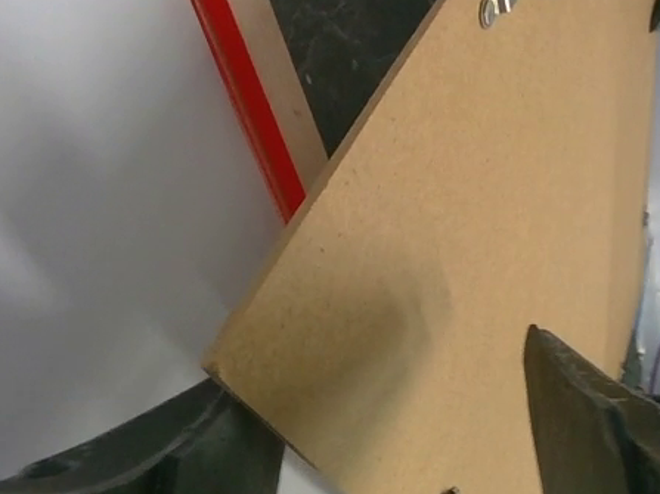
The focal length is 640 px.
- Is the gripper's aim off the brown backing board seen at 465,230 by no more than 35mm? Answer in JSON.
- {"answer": true}
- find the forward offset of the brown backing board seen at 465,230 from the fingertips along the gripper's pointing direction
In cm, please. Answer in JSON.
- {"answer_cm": 3.0}
